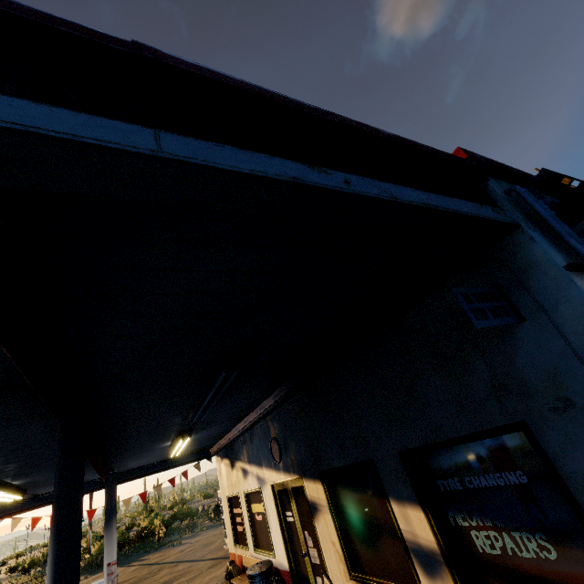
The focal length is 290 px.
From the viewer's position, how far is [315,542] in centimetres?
593

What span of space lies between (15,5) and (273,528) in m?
9.57

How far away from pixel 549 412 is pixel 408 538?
8.66 ft

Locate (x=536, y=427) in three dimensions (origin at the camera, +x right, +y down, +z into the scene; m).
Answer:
(2.16, 1.20, 2.59)

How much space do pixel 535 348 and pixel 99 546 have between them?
37233 millimetres

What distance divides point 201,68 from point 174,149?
695 mm

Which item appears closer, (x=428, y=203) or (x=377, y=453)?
(x=428, y=203)

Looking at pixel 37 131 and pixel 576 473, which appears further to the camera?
pixel 576 473

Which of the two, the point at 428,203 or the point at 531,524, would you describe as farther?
the point at 531,524

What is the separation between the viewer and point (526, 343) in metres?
2.64

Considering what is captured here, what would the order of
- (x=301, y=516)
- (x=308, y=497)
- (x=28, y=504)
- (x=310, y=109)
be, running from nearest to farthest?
(x=310, y=109), (x=308, y=497), (x=301, y=516), (x=28, y=504)

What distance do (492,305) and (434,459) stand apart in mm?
2100

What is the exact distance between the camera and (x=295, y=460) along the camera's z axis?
638 centimetres

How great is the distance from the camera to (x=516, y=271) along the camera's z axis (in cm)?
269

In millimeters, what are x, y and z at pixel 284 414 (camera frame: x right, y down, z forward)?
(-180, 2854, 6789)

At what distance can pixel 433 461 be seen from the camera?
3523 millimetres

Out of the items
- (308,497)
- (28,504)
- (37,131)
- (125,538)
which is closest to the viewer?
(37,131)

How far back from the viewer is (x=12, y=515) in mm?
9133

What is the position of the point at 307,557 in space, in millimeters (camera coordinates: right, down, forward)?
(318, 5626, 6176)

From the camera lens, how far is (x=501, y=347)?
9.23 feet

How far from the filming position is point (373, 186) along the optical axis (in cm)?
183

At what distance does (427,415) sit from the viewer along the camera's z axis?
3.53 meters

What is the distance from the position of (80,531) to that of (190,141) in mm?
4183
